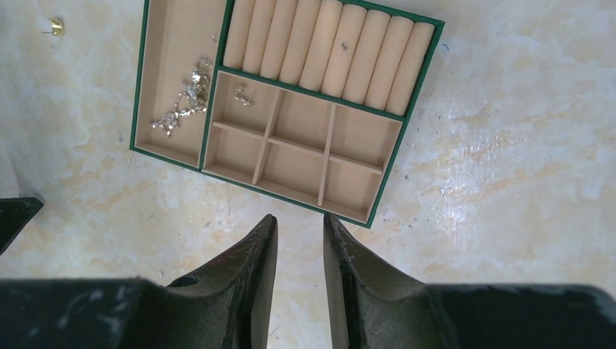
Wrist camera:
Looking through the camera, the gold stud located at <54, 27> is about 27.6 cm away.
Looking through the camera, pixel <120, 235> is about 32.7 cm away.
Looking through the camera, the tan wooden tray located at <378, 196> is about 24.0 cm away.
Looking through the camera, pixel <566, 177> is about 23.2 cm away.
Looking through the camera, pixel <262, 33> is about 22.8 cm away.
Looking through the camera, pixel <275, 83> is about 23.2 cm away.
In this image, the depth of pixel <67, 326> is roughly 3.0 cm.
Checking pixel <150, 115> against pixel <359, 324>, the farther from the camera turns out to be pixel <150, 115>.
